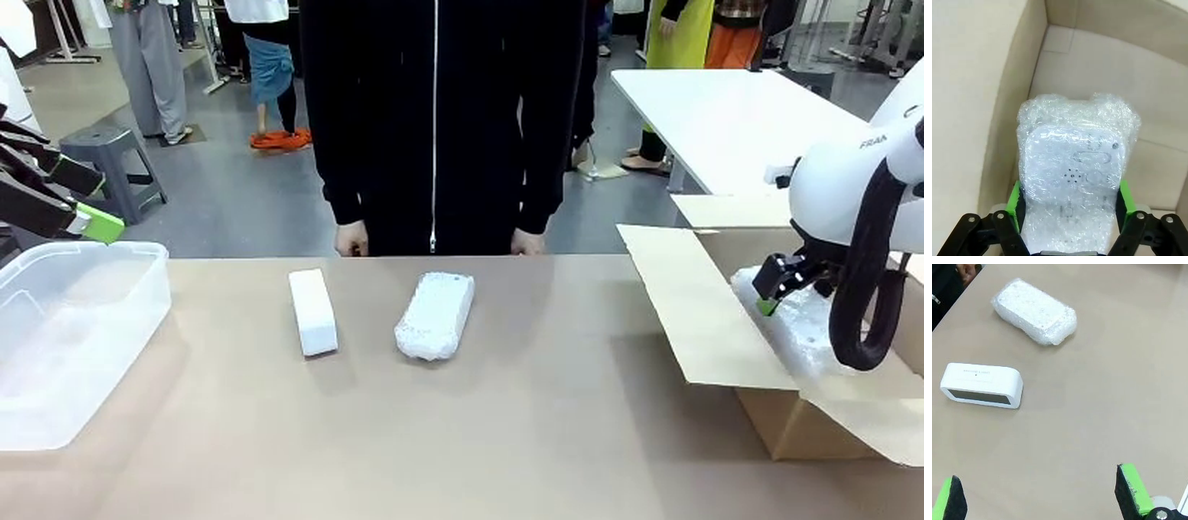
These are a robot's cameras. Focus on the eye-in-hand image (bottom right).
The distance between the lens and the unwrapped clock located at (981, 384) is 45.0 cm.
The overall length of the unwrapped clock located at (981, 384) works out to 14.1 cm.
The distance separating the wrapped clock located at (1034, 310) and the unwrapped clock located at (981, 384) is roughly 17.7 cm.
